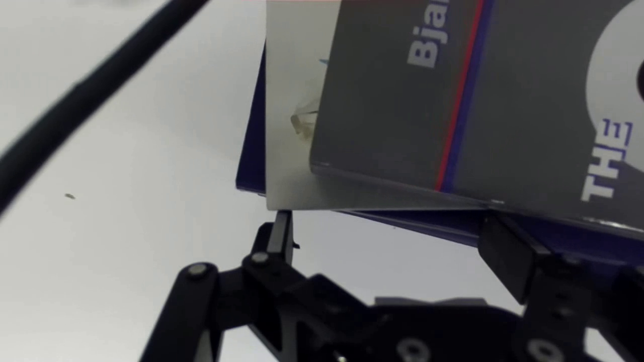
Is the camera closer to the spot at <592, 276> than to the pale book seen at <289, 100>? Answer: yep
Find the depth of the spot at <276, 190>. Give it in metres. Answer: 0.148 metres
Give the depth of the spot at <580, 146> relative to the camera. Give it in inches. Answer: 4.9 inches
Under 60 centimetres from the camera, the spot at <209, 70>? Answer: yep
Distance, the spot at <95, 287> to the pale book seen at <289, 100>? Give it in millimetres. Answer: 190 millimetres
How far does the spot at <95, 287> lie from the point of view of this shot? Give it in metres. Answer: 0.229 metres
